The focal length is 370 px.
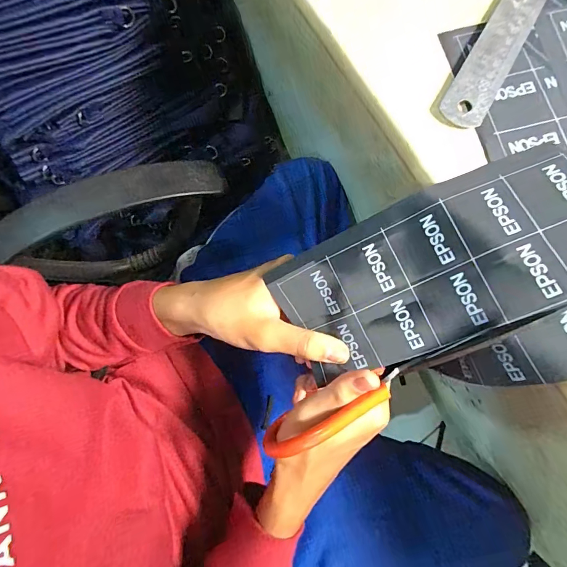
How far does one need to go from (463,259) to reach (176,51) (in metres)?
0.561

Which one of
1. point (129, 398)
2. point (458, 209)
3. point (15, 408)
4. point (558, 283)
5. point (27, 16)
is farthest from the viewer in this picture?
point (27, 16)

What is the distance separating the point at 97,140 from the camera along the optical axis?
60.9 centimetres

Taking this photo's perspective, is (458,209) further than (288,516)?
No

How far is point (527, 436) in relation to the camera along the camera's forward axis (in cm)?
36.8

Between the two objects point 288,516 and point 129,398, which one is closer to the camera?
point 288,516

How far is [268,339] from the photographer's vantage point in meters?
0.257

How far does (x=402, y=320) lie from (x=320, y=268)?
6.3cm

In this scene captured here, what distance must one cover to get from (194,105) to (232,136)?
0.106 m

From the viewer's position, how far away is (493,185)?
21.6cm

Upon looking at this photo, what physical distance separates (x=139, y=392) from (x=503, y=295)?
1.084 ft

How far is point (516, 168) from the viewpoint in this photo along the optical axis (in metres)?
0.217

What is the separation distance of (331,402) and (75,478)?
0.174 meters

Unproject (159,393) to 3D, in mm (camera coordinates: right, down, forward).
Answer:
(-121, 107, 389)

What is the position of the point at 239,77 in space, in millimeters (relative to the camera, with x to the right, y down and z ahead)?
(-82, -399, 696)

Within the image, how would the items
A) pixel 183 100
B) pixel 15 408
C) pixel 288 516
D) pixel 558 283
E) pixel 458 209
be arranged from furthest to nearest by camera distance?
pixel 183 100
pixel 288 516
pixel 15 408
pixel 458 209
pixel 558 283

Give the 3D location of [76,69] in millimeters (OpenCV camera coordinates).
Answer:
(-284, -298, 515)

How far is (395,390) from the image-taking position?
0.893 meters

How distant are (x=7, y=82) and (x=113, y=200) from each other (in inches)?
9.72

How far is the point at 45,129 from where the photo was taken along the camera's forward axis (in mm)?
558

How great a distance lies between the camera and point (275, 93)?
776 mm

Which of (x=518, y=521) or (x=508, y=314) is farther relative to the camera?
(x=518, y=521)

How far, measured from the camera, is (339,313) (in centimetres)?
24.9
